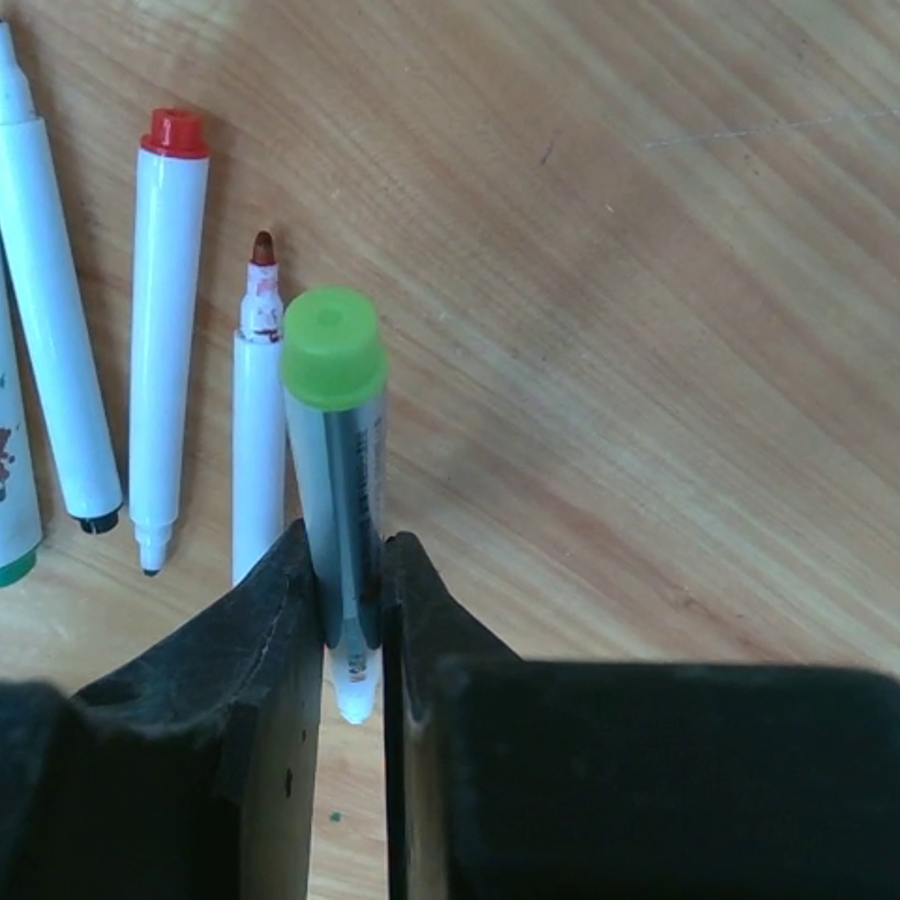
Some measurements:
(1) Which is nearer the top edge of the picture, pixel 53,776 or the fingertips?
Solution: The fingertips are closer to the top edge than pixel 53,776.
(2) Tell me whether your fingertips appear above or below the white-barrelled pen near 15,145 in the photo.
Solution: In the photo, the fingertips are below the white-barrelled pen near 15,145.
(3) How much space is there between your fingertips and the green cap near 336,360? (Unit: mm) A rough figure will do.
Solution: Looks like 69mm.
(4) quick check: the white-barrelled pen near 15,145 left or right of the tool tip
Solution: Left, I think.
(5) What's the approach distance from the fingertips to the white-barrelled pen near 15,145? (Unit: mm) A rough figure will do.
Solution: Something like 21mm.
